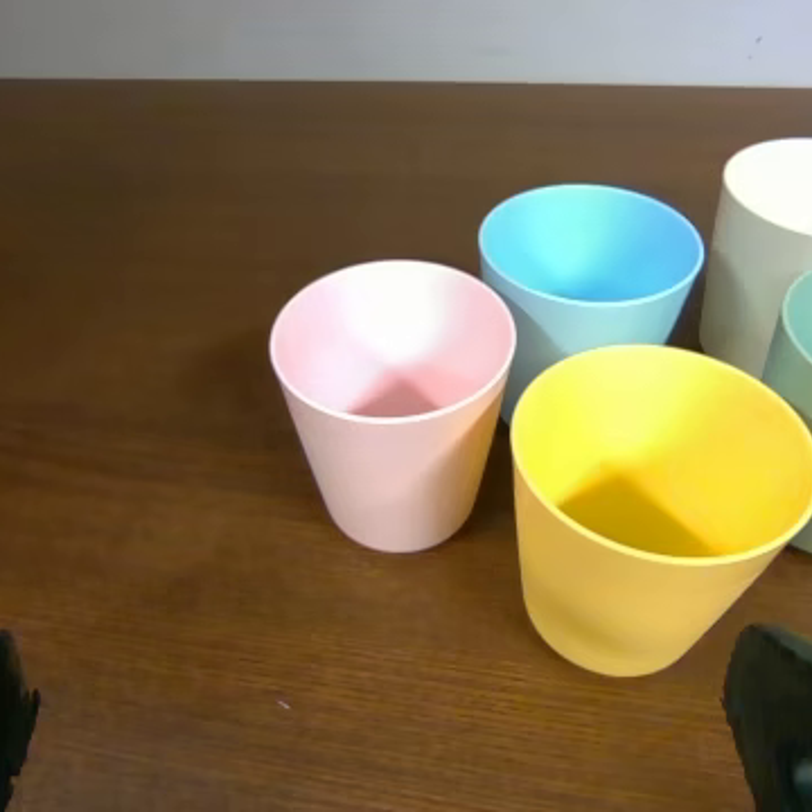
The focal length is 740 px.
1. If a pan meant to centre the blue cup at (592, 249) went the wrong way, which edge of the view would the blue cup at (592, 249) drift toward, left or right?
right
2. If this photo were mirrored horizontally, which would appear on the right, the blue cup at (592, 249) or the pink cup at (391, 346)?
the pink cup
